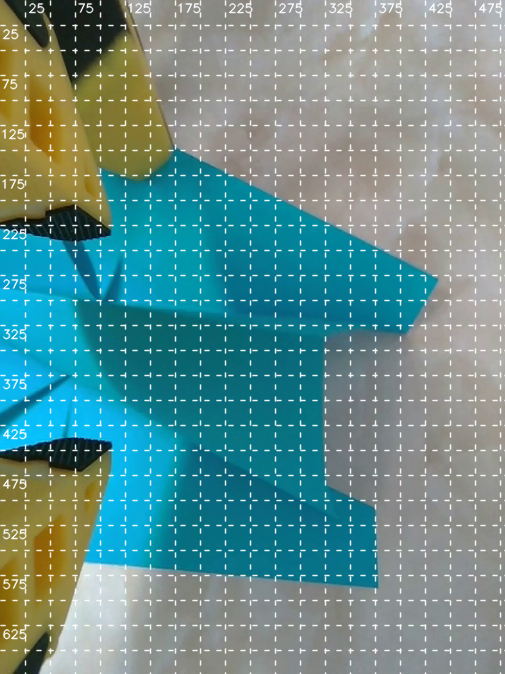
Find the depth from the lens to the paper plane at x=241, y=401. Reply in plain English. Maybe 5.0 inches.
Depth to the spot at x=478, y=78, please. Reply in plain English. Approximately 7.0 inches.
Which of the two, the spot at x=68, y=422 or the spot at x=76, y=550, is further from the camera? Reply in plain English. The spot at x=68, y=422, it's more distant.
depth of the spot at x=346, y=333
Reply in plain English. Approximately 5.5 inches.
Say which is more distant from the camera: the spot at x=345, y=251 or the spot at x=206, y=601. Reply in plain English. The spot at x=345, y=251, it's more distant.
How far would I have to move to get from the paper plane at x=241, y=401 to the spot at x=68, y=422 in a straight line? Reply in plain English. 2.2 inches
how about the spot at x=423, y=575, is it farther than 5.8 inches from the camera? No
